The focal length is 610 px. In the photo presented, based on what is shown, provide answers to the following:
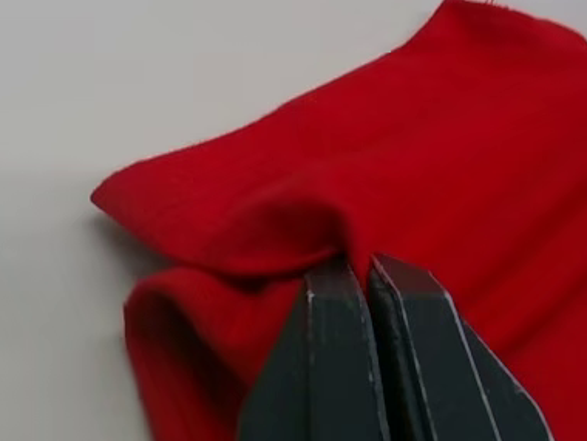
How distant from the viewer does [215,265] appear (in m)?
0.106

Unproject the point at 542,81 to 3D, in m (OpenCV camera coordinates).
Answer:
(0.063, -0.035, 0.152)

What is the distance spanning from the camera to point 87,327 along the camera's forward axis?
4.08 inches

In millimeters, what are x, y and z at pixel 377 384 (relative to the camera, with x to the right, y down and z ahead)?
(9, 17, 63)

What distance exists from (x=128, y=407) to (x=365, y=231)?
0.048 metres

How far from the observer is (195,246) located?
109 millimetres

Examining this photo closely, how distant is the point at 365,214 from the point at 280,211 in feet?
0.049

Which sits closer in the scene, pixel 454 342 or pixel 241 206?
pixel 454 342

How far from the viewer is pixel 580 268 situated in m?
0.124

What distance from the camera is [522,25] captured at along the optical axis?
165mm

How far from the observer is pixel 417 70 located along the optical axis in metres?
0.153

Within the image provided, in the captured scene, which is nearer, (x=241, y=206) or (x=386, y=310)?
(x=386, y=310)

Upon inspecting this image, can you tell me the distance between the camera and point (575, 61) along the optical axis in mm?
160

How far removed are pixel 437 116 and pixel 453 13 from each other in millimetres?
49

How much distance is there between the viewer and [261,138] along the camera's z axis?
130mm

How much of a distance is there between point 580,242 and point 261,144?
70mm

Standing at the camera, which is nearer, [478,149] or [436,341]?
[436,341]

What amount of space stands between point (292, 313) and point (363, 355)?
0.038 ft

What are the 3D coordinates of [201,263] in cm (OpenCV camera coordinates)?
(-1.6, 0.8, 10.7)

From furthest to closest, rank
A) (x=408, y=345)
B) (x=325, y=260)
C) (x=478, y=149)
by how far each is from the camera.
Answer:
(x=478, y=149), (x=325, y=260), (x=408, y=345)

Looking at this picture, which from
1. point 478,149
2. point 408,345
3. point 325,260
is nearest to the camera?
point 408,345

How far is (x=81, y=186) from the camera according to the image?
4.80 inches
